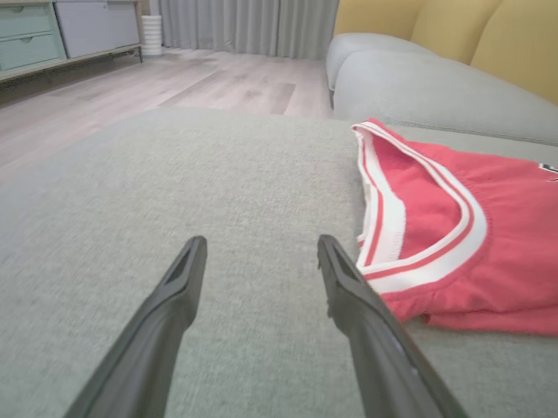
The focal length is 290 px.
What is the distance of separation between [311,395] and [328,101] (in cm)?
197.1

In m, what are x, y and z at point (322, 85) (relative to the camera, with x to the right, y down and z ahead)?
(0.336, -0.972, 2.291)

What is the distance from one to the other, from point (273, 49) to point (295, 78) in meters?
1.16

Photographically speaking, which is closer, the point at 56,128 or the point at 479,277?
the point at 479,277

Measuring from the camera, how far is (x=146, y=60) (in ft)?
8.71

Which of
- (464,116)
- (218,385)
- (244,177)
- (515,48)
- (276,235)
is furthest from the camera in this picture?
(515,48)

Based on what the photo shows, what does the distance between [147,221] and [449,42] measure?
2.01 meters

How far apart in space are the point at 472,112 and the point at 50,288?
2.499 feet

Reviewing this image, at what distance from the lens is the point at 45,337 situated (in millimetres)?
135

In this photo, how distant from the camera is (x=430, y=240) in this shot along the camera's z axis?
0.18 metres

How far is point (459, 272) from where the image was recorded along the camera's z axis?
0.16m

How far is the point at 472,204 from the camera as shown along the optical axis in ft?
0.64

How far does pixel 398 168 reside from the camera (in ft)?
0.79

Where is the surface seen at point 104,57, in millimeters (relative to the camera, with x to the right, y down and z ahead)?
(-1600, -1405, 2531)

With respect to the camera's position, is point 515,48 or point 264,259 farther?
point 515,48

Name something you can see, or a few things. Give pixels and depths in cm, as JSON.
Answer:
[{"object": "yellow backrest", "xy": [528, 58], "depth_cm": 102.8}]

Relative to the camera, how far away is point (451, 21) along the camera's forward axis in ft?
5.41

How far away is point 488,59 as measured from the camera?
4.202 ft
